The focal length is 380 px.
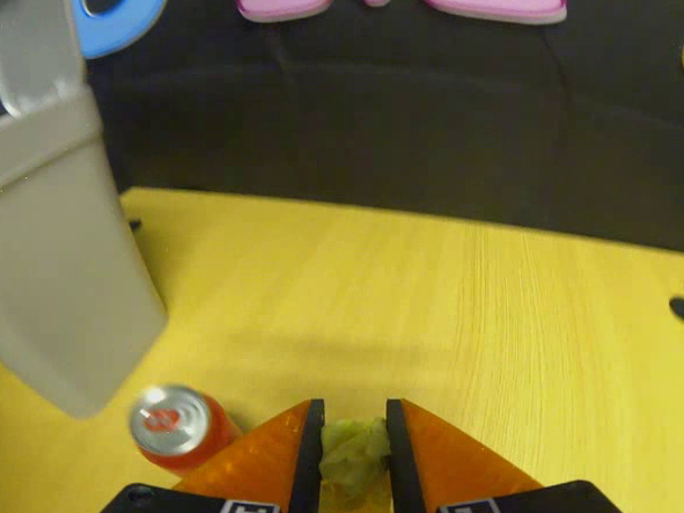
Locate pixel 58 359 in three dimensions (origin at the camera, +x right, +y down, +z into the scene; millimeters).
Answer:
(-246, 100, 242)

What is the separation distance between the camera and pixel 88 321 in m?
0.271

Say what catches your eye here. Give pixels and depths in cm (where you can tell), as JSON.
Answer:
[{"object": "counter", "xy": [498, 343], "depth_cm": 33.0}, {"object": "garbage bin", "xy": [41, 279], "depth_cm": 22.0}, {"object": "crumpled paper", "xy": [353, 453]}]

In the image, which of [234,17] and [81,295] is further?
[234,17]

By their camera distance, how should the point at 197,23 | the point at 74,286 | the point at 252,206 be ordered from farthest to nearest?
the point at 252,206 → the point at 197,23 → the point at 74,286

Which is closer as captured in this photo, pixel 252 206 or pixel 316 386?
pixel 316 386

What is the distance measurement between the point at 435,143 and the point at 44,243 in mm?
448

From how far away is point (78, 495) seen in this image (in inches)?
7.77

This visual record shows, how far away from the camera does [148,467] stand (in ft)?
0.769

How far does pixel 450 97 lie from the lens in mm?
399

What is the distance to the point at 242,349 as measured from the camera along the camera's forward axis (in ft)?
1.147

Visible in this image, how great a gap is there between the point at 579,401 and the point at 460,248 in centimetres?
26.5

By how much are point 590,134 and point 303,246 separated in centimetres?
41.8

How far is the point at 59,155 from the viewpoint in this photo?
21.5 centimetres

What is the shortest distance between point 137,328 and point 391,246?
1.064 feet

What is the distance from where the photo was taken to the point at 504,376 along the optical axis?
296 millimetres

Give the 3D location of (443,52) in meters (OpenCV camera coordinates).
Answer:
(0.117, -0.265, 0.356)

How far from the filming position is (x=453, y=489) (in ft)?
0.242
